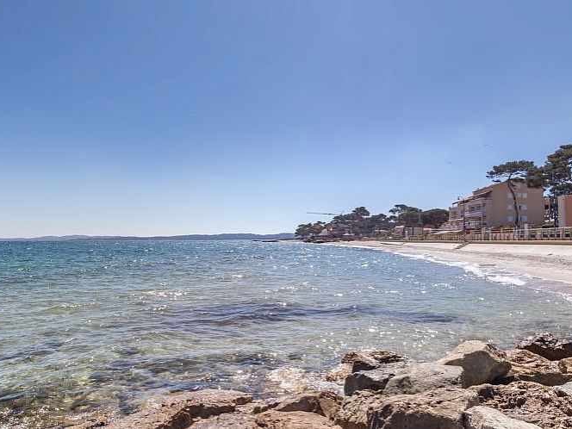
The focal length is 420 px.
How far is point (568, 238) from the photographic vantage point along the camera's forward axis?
35.2 metres

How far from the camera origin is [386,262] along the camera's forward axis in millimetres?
44412

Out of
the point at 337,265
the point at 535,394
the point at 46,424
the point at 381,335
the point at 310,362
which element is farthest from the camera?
the point at 337,265

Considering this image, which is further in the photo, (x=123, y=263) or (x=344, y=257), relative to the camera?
(x=344, y=257)

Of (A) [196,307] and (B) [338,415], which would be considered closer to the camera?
(B) [338,415]

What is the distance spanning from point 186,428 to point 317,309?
9.81 m

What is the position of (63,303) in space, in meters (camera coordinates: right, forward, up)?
(-8.04, 15.01, -3.23)

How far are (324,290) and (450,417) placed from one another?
16.0 metres

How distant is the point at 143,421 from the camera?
459 cm

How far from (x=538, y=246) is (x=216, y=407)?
39.0m

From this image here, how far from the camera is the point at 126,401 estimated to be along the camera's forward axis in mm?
6230

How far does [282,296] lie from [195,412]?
40.0 ft

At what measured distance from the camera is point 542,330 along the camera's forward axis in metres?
10.8

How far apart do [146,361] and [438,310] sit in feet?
31.6

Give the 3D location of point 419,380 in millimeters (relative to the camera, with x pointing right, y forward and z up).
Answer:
(1521, 4707, -1885)

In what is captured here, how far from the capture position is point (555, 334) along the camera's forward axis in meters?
10.4

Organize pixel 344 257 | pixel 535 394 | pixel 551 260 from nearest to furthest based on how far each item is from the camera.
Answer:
1. pixel 535 394
2. pixel 551 260
3. pixel 344 257

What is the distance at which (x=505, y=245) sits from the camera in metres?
45.1

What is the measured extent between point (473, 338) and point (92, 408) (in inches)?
321

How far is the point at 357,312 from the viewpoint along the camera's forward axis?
44.6ft

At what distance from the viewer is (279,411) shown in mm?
4909

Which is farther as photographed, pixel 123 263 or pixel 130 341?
pixel 123 263

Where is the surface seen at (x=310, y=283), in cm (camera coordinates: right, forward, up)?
(134, 2268, -380)
